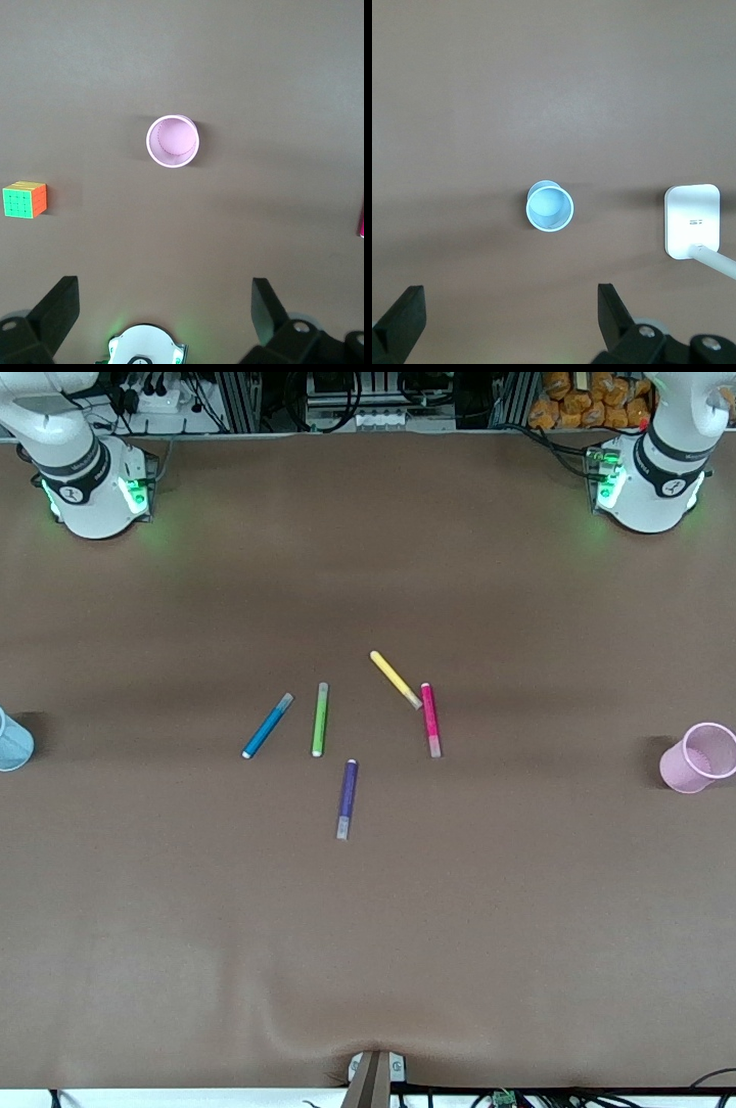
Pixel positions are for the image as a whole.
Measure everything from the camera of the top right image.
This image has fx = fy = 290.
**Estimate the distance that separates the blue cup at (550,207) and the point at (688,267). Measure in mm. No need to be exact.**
356

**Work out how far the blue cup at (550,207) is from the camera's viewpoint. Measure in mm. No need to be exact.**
646

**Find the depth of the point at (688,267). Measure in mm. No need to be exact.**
702

